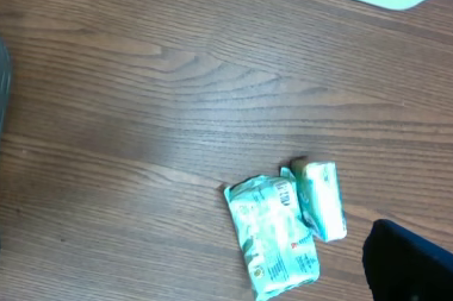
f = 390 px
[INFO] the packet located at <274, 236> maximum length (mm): 113
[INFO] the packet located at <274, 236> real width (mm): 67
